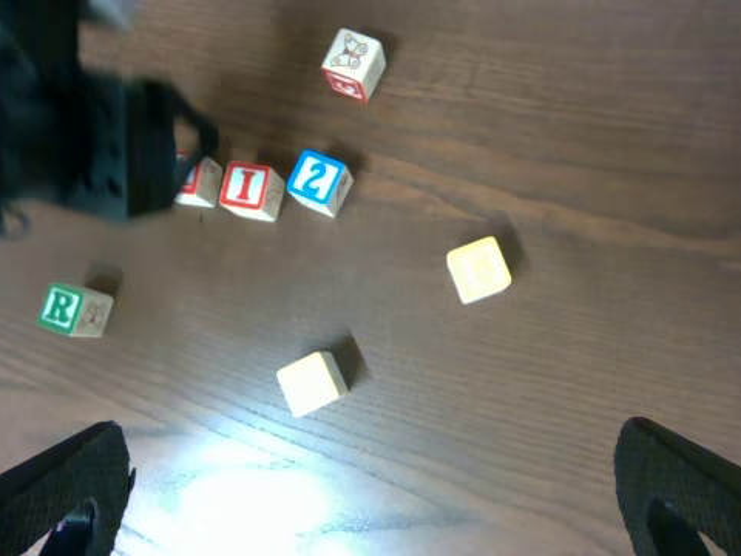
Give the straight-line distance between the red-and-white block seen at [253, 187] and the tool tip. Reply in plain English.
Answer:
Right now, the red-and-white block seen at [253, 187] is 0.254 m from the gripper tips.
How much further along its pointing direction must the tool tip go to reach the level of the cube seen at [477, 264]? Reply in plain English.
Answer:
For the fingertips to be even with the cube seen at [477, 264], the arm must advance 0.195 m.
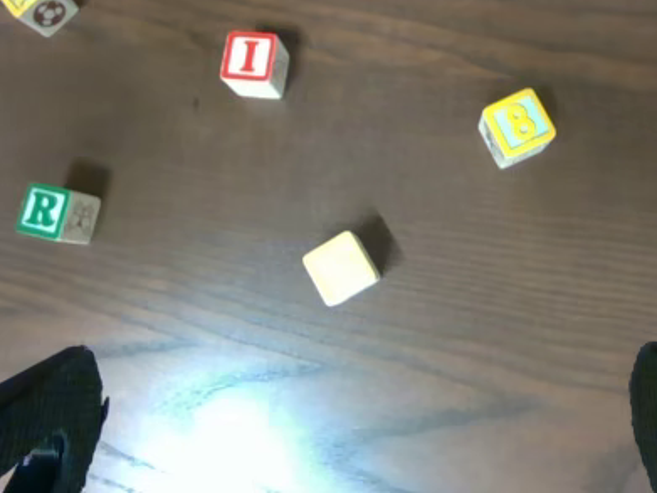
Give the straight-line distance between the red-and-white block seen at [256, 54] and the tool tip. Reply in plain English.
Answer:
Right now, the red-and-white block seen at [256, 54] is 0.253 m from the gripper tips.
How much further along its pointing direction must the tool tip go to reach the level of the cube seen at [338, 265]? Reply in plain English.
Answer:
For the fingertips to be even with the cube seen at [338, 265], the arm must advance 0.173 m.
